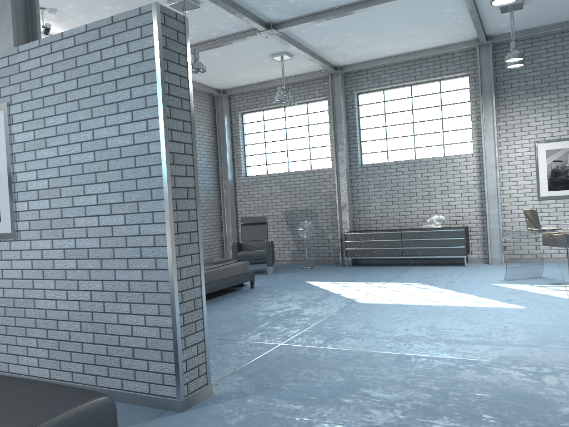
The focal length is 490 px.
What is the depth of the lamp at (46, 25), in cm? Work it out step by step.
Opposite edges: (50, 8), (44, 35)
Real size: about 36.1 cm
Apparent size = sqrt((50 - 44)^2 + (35 - 8)^2) = 28 px
Distance = focal length * real size / apparent size = 490 * 36.1 / 28 = 631.8 cm
